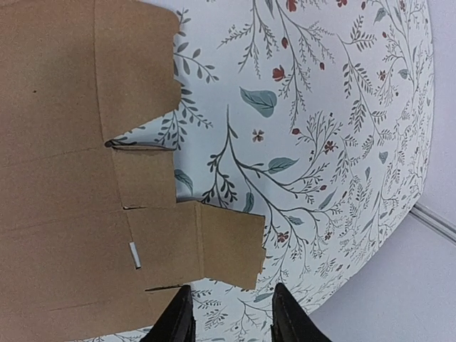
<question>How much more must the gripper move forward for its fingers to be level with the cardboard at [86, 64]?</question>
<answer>62 millimetres.</answer>
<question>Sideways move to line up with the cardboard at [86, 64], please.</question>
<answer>80 millimetres left.</answer>
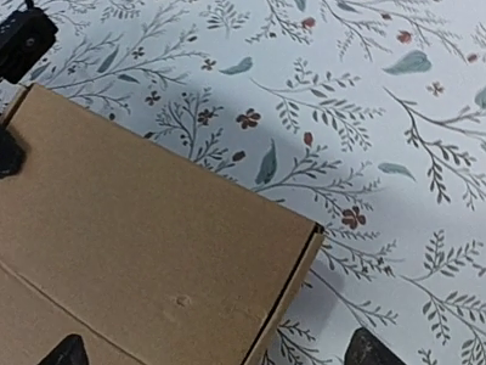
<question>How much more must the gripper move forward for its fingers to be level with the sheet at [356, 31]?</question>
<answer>235 millimetres.</answer>
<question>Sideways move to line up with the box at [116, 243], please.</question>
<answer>44 millimetres left.</answer>
